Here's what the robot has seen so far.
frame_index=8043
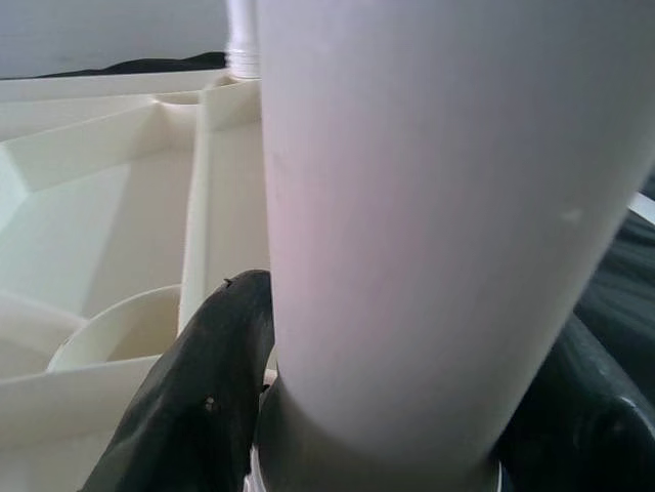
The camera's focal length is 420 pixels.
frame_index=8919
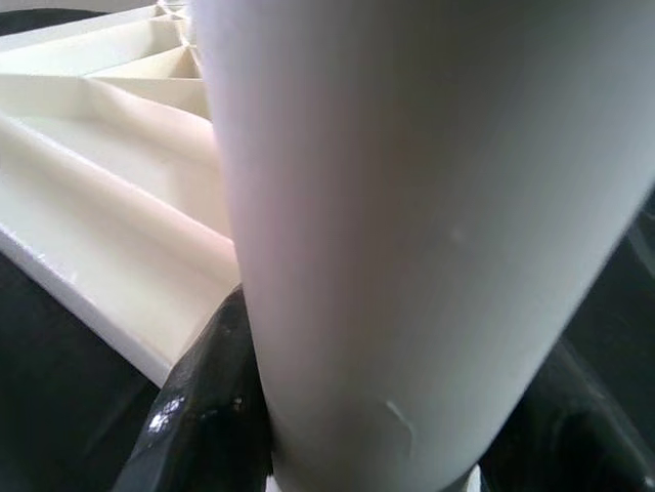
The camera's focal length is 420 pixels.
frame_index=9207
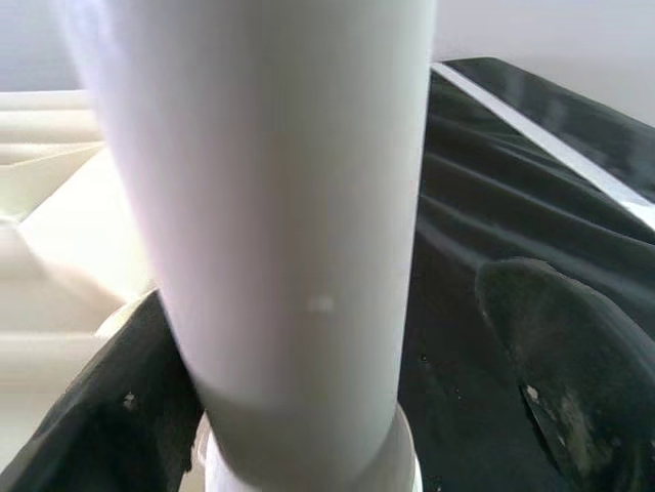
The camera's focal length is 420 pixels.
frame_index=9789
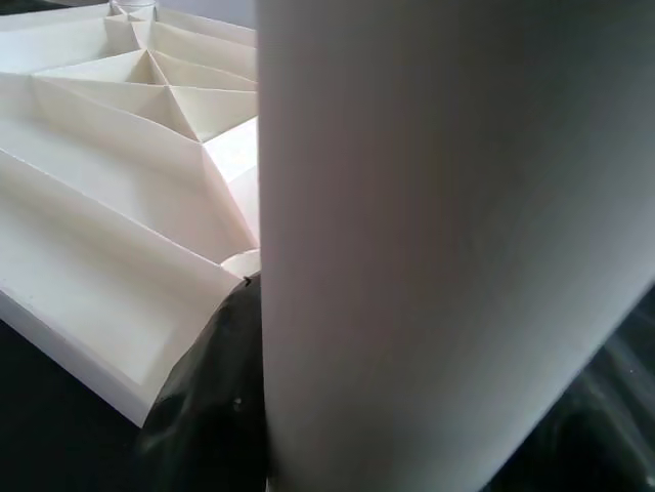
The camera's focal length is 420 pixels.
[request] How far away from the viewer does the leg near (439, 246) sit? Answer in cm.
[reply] 4.9
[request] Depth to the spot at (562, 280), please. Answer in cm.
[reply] 5.1
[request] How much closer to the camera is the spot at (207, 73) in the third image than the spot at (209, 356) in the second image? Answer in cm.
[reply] 2.0
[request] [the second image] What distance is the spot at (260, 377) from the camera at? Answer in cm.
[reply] 6.1
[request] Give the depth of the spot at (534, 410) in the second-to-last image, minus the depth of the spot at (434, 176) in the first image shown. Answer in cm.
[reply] 2.8
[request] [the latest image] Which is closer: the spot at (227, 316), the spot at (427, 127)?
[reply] spot at (427, 127)
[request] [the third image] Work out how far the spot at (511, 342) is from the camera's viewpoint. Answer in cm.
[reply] 8.1
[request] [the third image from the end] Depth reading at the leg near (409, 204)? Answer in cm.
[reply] 4.5
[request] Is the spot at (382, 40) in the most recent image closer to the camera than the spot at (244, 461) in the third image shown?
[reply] yes
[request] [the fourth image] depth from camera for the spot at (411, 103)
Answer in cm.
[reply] 4.4
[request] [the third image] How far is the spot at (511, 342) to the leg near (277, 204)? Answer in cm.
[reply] 5.9
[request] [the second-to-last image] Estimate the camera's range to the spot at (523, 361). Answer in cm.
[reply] 7.5
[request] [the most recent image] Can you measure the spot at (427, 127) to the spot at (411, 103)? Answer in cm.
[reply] 0.3
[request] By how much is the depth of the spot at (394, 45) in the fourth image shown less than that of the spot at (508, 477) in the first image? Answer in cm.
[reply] 2.4
